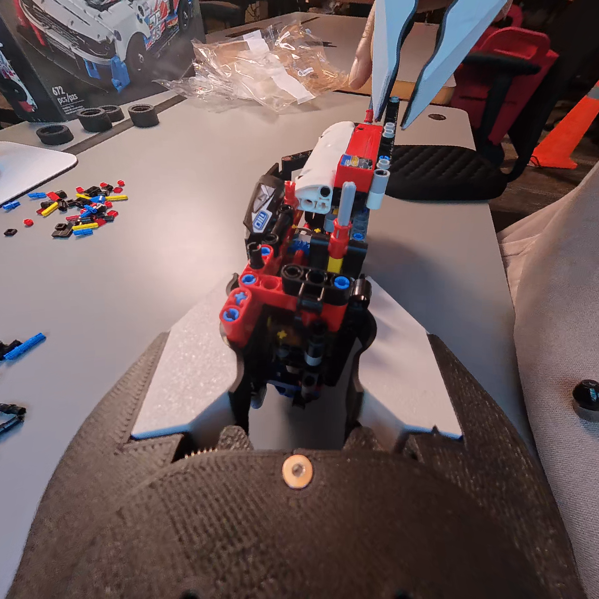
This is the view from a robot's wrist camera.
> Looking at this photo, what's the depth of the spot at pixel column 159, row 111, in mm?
491 mm
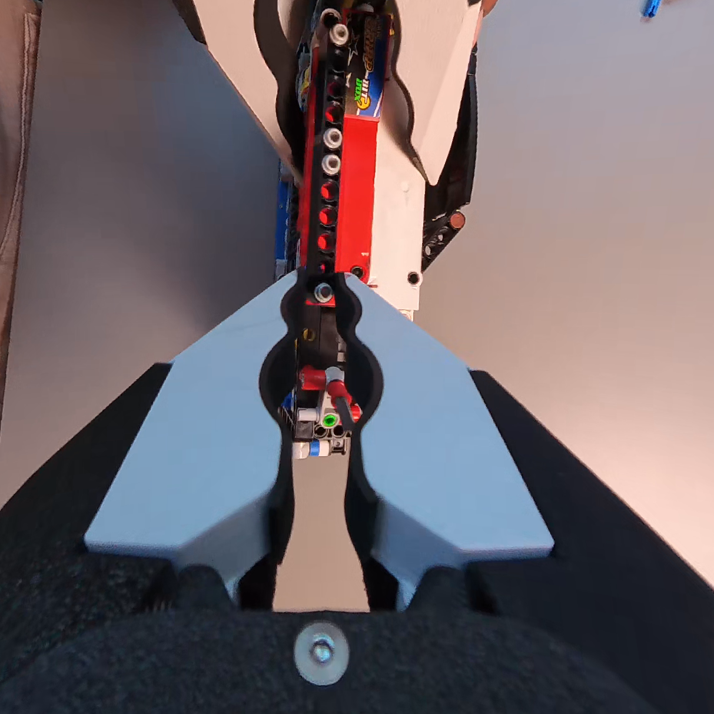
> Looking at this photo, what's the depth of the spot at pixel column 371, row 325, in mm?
108 mm
